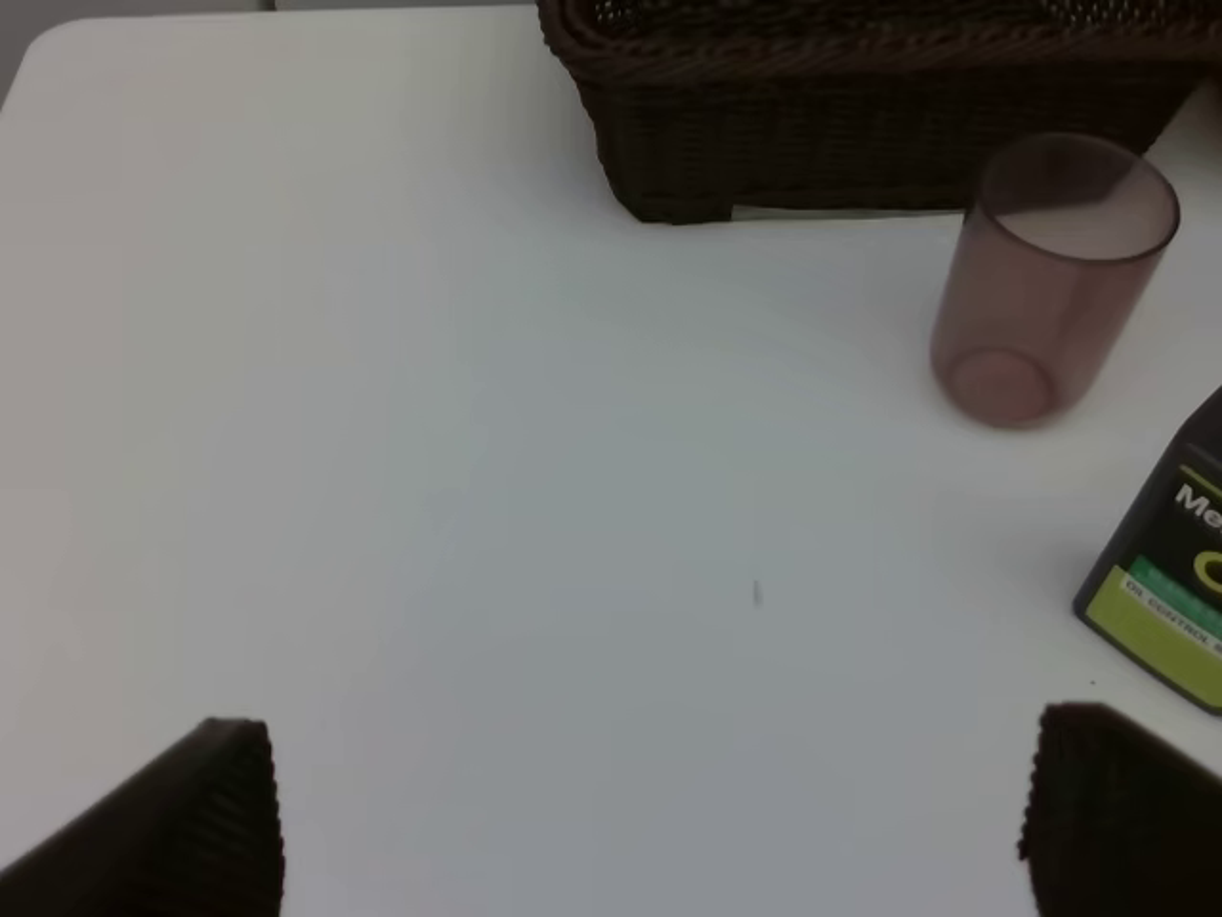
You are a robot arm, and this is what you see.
Q1. How wide is the mauve cup, so I know how far to open the claw? (Unit: mm) No need to be exact. Answer in JSON.
A1. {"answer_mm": 67}

